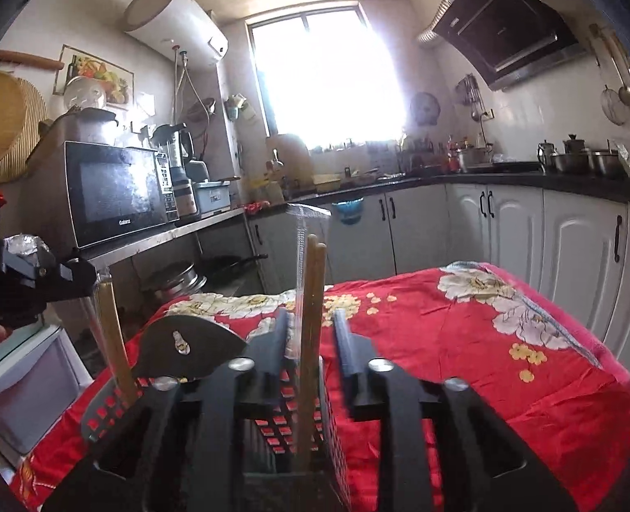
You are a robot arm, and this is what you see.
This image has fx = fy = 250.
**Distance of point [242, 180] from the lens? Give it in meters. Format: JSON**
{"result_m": 1.80}

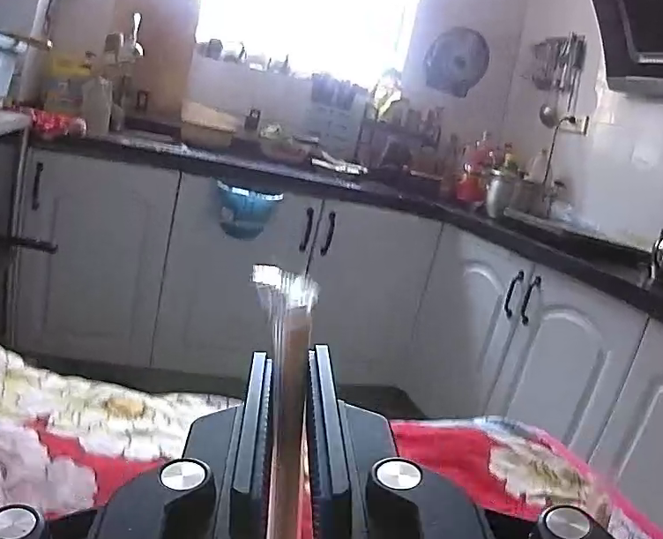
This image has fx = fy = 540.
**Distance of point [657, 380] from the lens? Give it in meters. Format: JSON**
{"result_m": 0.92}

